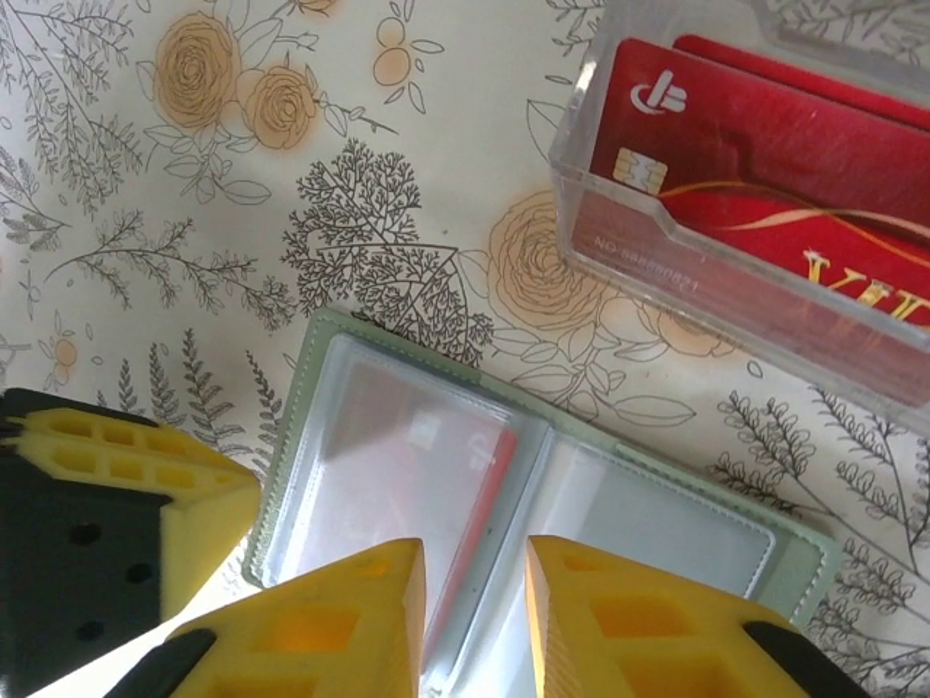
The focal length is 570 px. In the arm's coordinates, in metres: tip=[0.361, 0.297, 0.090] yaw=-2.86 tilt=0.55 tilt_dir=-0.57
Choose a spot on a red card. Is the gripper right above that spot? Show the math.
Red card: at (486, 466)
Spot straight below the gripper: (564, 469)
Offset right in the image ≈ -0.021 m
Offset up in the image ≈ 0.001 m
Image right, in the arm's axes = (cos(yaw), sin(yaw)) = (cos(-2.86), sin(-2.86)) = (-0.961, -0.278)
Image up, in the arm's axes = (-sin(yaw), cos(yaw)) = (0.278, -0.961)
Move = offset right · image right + offset up · image up = -0.021 · (-0.961, -0.278) + 0.001 · (0.278, -0.961) = (0.020, 0.005) m
Target = tip + move = (0.361, 0.297) + (0.020, 0.005) = (0.381, 0.302) m
Length of the move = √(0.020² + 0.005²) = 0.021 m
Lined up (within 0.02 m)? 0.021 ≥ 0.02, so no
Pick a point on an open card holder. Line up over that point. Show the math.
Open card holder: at (654, 524)
Spot straight below the gripper: (564, 469)
Offset right in the image ≈ 0.023 m
Offset up in the image ≈ -0.013 m
Image right, in the arm's axes = (cos(yaw), sin(yaw)) = (cos(-2.86), sin(-2.86)) = (-0.961, -0.278)
Image up, in the arm's axes = (-sin(yaw), cos(yaw)) = (0.278, -0.961)
Move = offset right · image right + offset up · image up = 0.023 · (-0.961, -0.278) + (-0.013) · (0.278, -0.961) = (-0.026, 0.006) m
Target = tip + move = (0.361, 0.297) + (-0.026, 0.006) = (0.335, 0.303) m
Length of the move = √((-0.026)² + 0.006²) = 0.027 m
Lined up before the move (within 0.02 m)? 0.027 ≥ 0.02, so no
